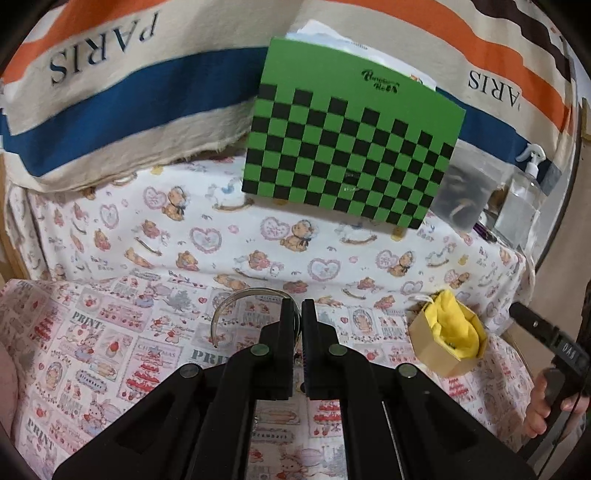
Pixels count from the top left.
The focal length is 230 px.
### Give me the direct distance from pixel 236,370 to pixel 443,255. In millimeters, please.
290 millimeters.

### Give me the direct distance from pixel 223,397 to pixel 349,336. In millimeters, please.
230 millimeters.

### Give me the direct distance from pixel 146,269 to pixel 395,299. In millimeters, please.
341 millimeters.

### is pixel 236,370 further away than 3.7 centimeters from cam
Yep.

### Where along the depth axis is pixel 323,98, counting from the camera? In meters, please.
0.138 meters.

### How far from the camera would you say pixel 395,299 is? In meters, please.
0.291 meters.

